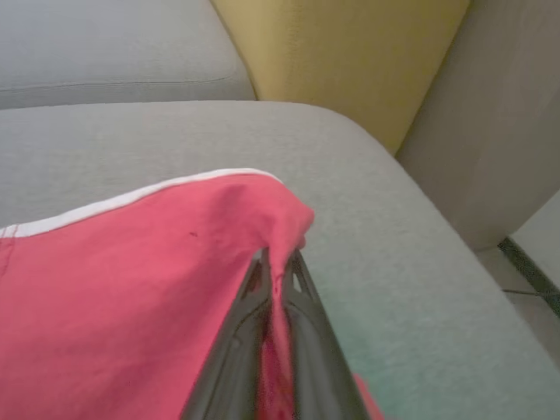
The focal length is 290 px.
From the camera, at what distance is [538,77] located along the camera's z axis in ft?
1.270

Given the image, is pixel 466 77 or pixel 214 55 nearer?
pixel 466 77

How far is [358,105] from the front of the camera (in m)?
0.529

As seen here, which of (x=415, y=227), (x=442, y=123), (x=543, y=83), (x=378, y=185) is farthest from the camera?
(x=442, y=123)

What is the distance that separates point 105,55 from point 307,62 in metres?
0.314

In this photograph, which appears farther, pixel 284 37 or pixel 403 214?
pixel 284 37

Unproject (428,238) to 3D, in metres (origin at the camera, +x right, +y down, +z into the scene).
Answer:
(0.125, 0.025, 0.243)

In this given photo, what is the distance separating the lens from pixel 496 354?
0.177m

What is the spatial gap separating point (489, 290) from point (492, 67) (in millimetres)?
389

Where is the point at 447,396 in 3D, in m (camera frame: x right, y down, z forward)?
(0.096, 0.107, 0.155)

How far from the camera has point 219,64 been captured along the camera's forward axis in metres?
0.534

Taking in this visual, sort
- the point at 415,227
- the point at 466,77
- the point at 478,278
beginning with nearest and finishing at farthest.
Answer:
the point at 478,278 < the point at 415,227 < the point at 466,77

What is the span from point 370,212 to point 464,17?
424 mm

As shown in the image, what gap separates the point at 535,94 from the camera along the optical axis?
398 millimetres

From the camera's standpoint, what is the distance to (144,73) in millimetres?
459

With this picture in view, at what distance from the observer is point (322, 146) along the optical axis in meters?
0.324

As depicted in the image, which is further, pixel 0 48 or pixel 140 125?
pixel 0 48

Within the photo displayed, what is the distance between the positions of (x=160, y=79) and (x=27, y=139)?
26.2 cm

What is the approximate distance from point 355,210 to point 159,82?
38.7 centimetres

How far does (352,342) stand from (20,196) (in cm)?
24.9

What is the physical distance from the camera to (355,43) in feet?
1.486

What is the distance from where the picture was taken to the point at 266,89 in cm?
51.3

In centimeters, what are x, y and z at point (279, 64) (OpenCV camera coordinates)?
(-0.2, -23.0, 47.5)
